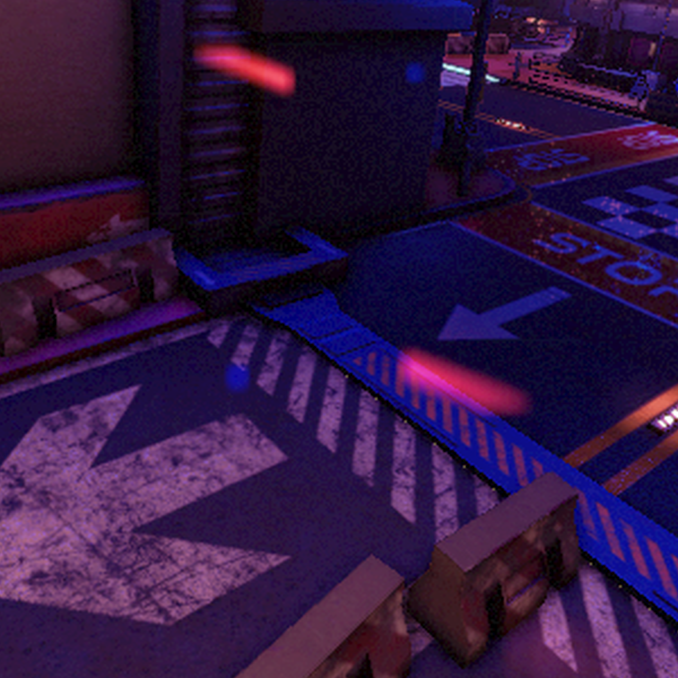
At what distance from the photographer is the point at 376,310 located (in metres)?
10.6

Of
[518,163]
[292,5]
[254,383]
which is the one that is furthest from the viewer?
[518,163]

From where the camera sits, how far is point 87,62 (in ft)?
30.6

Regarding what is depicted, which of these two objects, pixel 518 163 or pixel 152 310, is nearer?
pixel 152 310

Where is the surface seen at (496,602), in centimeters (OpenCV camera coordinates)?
(123, 197, 615)

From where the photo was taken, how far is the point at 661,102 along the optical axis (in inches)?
940

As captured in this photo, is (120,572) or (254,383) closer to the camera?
(120,572)

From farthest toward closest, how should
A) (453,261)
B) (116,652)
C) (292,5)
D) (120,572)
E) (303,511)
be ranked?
(453,261)
(292,5)
(303,511)
(120,572)
(116,652)

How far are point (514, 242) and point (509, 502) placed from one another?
7.95 m

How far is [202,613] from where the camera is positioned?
20.2ft

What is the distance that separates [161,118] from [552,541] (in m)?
7.07

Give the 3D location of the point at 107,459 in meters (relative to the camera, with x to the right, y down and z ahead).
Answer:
(-2.28, 1.11, 7.49)

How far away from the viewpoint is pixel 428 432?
8.21 metres

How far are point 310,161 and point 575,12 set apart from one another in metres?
24.3

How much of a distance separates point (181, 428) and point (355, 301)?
12.2 feet

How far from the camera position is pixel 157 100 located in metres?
9.46

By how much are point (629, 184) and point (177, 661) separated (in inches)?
610

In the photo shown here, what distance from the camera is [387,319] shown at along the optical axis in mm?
10407

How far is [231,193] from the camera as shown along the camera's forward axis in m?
11.2

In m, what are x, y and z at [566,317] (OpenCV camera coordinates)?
(3.41, -0.41, 10.98)

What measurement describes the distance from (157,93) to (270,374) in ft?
13.4

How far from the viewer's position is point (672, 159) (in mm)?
19875

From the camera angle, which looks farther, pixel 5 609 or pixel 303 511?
pixel 303 511
